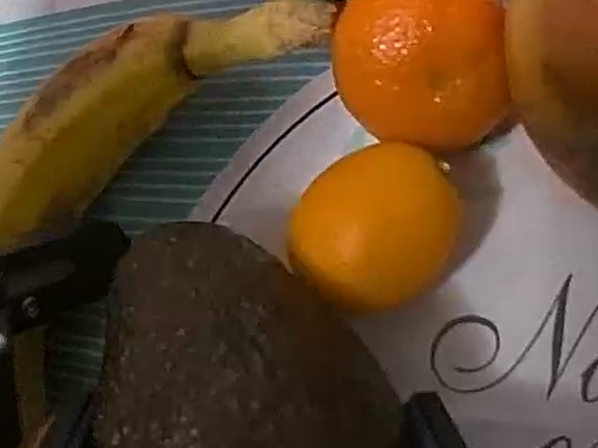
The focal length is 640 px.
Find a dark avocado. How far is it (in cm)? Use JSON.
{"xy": [251, 439], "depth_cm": 9.3}
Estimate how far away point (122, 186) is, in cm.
17.3
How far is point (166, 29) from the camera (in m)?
0.144
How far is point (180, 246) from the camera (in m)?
0.122
